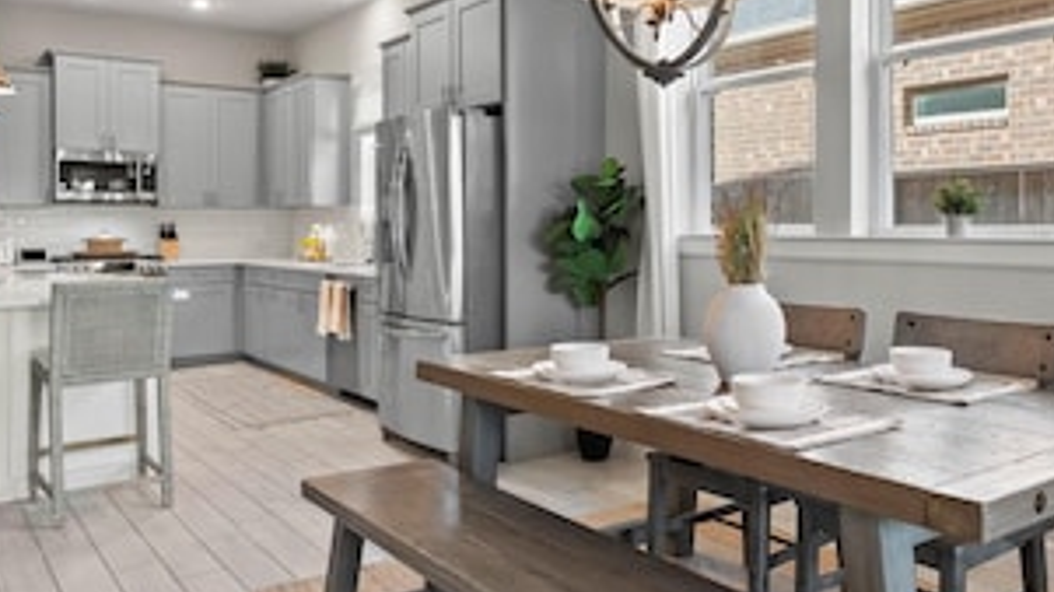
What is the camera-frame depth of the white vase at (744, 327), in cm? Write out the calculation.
Edges: (727, 284), (727, 385)
Actual size across the line of sight ≈ 24.2 cm
Apparent size = 385 - 284 = 101 px
Focal length ≈ 950 px
Depth = focal length * actual size / apparent size = 950 * 24.2 / 101 = 227.6 cm
